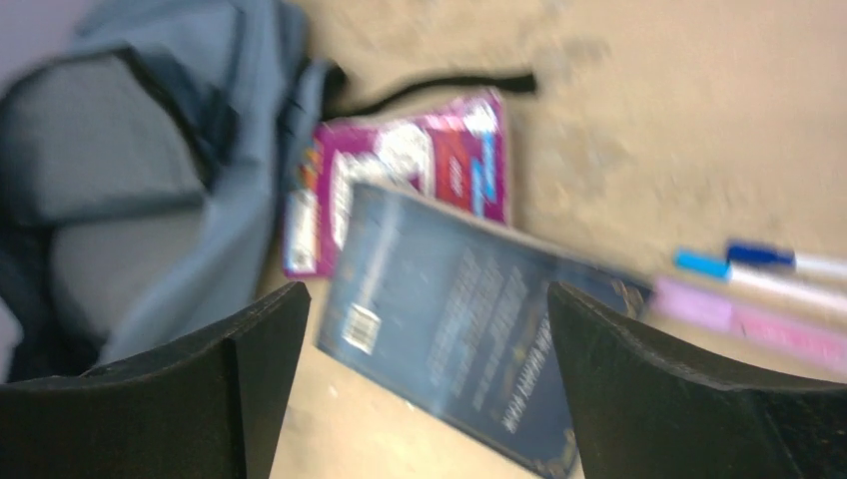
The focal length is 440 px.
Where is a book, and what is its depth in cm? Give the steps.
Pixel: (436, 324)
Edge pixels: (434, 415), (506, 227)
Span in pixels = sqrt((506 - 434)^2 + (415 - 227)^2) = 201 px
Physical span: about 14.3 cm
Distance = focal length * physical span / span in pixels = 440 * 14.3 / 201 = 31.3 cm
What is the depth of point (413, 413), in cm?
33.6
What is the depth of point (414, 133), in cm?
33.8
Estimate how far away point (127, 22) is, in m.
0.44
